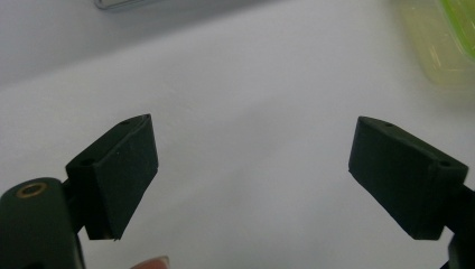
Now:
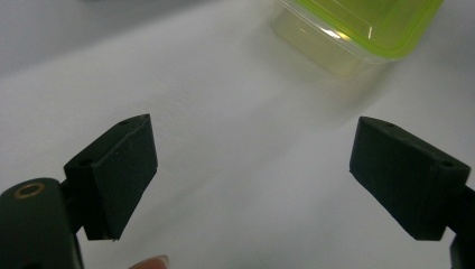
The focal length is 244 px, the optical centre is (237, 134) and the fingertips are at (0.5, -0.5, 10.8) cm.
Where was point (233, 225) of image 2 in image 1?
[233, 226]
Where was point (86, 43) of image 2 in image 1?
[105, 51]
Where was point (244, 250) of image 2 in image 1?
[243, 250]
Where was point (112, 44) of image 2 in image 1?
[129, 52]
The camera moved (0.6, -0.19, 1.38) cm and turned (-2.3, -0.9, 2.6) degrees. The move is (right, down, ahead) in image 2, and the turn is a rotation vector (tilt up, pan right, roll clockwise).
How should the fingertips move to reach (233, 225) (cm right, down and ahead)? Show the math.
Match in image 1: (233, 226)
Lens distortion: small, but the shift is too small to rely on once the turn is undone
Depth ≈ 15.2 cm
Right of the camera = (x − centre x) × depth / focal length = (233 − 237) × 15.2 / 244 = -0.2 cm
Down from the camera = (y − centre y) × depth / focal length = (225 − 134) × 15.2 / 244 = 5.7 cm
From the fingertips = (right, down, depth) − fingertips = (-0.2, 5.7, 15.2) − (0.5, -0.5, 10.8) = (-0.7, 6.2, 4.4) cm
Between the fingers? no
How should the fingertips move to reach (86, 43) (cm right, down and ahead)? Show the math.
Match in image 1: (105, 51)
Lens distortion: small
Without the rotation = (105, 51) rotated by (2.3, 0.9, -2.6) degrees = (104, 47)
Parallax in x = 104 − 86 = 18 px
Pixels from centre = 104 − 237 = -133 px
Depth = (focal length × move right − pixels from centre × move ahead) / parallax = (244 × 0.6 − (-133) × 1.38) / 18 = (146.4 − (-183.54)) / 18 = 329.94 / 18 = 18.3 cm
Right of the camera = (x − centre x) × depth / focal length = (86 − 237) × 18.3 / 244 = -11.3 cm
Down from the camera = (y − centre y) × depth / focal length = (43 − 134) × 18.3 / 244 = -6.8 cm
From the fingertips = (right, down, depth) − fingertips = (-11.3, -6.8, 18.3) − (0.5, -0.5, 10.8) = (-11.8, -6.3, 7.5) cm
Between the fingers? no
